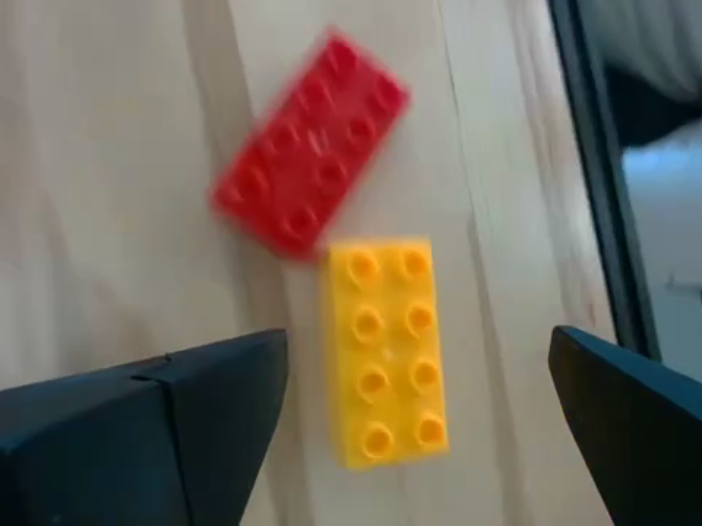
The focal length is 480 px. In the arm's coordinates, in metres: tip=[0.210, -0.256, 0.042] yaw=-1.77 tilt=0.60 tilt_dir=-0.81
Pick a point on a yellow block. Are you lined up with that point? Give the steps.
Yellow block: pixel (383, 349)
Where the gripper would land if it went straight down: (384, 346)
Gap right in the picture ≈ 0.000 m
Gap up in the picture ≈ -0.001 m
Picture right, in the arm's axes = (cos(yaw), sin(yaw)) = (cos(-1.77), sin(-1.77)) = (-0.198, -0.980)
Picture up, in the arm's axes = (-sin(yaw), cos(yaw)) = (0.980, -0.198)
Move = gap right · picture right + gap up · picture up = 0.000 · (-0.198, -0.980) + (-0.001) · (0.980, -0.198) = (-0.001, 0.000) m
New position = tip + move = (0.210, -0.256) + (-0.001, 0.000) = (0.209, -0.256) m
Length of the move = √((-0.001)² + 0.000²) = 0.001 m
Lined up (within 0.02 m)? 0.001 < 0.02, so yes
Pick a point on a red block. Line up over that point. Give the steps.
Red block: pixel (282, 187)
Where the gripper would land if it went straight down: (384, 346)
Gap right in the picture ≈ -0.029 m
Gap up in the picture ≈ 0.042 m
Picture right, in the arm's axes = (cos(yaw), sin(yaw)) = (cos(-1.77), sin(-1.77)) = (-0.198, -0.980)
Picture up, in the arm's axes = (-sin(yaw), cos(yaw)) = (0.980, -0.198)
Move = gap right · picture right + gap up · picture up = -0.029 · (-0.198, -0.980) + 0.042 · (0.980, -0.198) = (0.047, 0.020) m
New position = tip + move = (0.210, -0.256) + (0.047, 0.020) = (0.257, -0.236) m
Length of the move = √(0.047² + 0.020²) = 0.051 m
Already lined up (within 0.02 m)? 0.051 ≥ 0.02, so no
